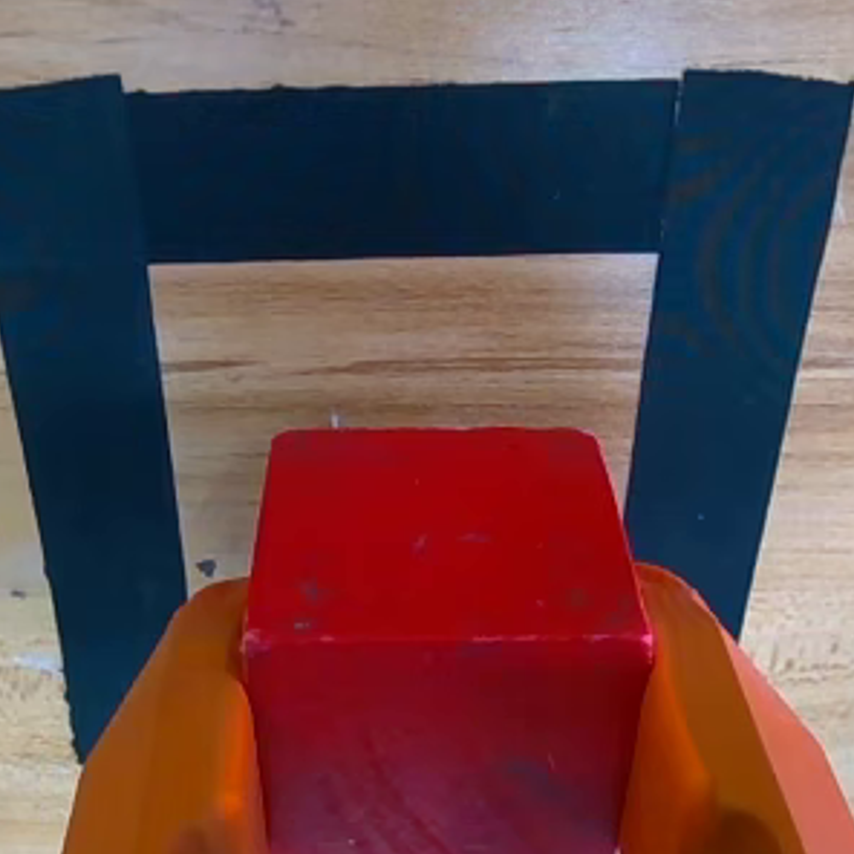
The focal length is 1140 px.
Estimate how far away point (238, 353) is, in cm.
14.5
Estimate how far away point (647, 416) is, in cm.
14.9
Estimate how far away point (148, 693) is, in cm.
11.5
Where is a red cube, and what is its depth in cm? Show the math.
Pixel: (451, 636)
Opposite edges: (246, 662), (650, 662)
Size in the image = 650 - 246 = 404 px
Real size: about 3.9 cm
Depth = focal length * real size / size in the image = 1140 * 3.9 / 404 = 11.0 cm
